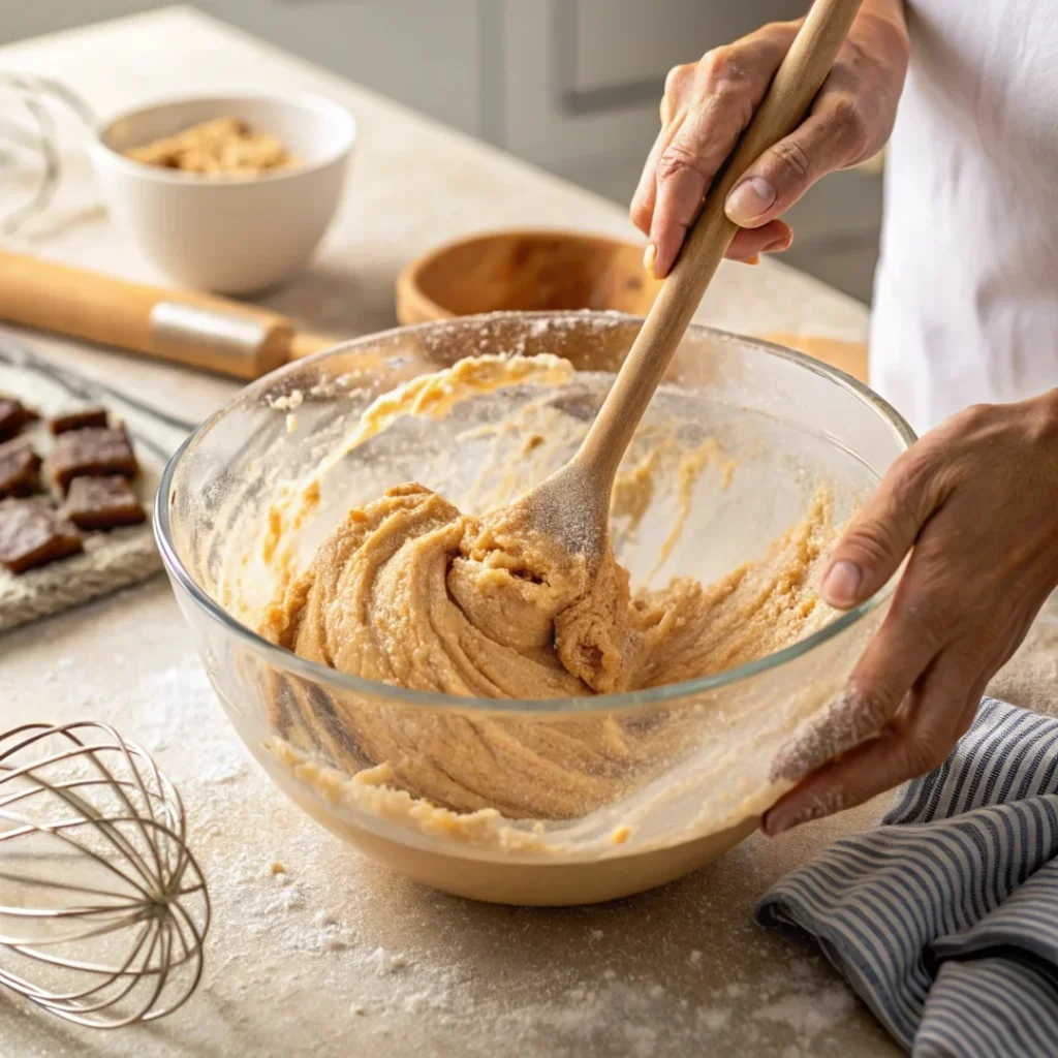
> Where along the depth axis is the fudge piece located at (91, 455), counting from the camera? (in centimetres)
93.6 centimeters
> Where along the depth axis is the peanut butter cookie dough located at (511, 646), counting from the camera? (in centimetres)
74.9 centimeters
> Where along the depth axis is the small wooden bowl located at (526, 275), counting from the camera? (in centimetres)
105.9 centimeters
